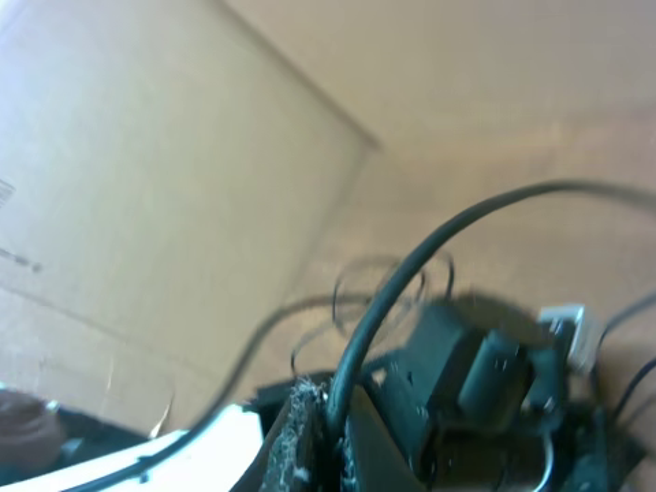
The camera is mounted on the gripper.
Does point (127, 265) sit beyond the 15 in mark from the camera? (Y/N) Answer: Y.
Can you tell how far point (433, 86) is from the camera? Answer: Approximately 26.1 in.
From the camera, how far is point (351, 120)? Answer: Approximately 36.7 in.
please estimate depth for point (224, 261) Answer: Approximately 36.4 in.
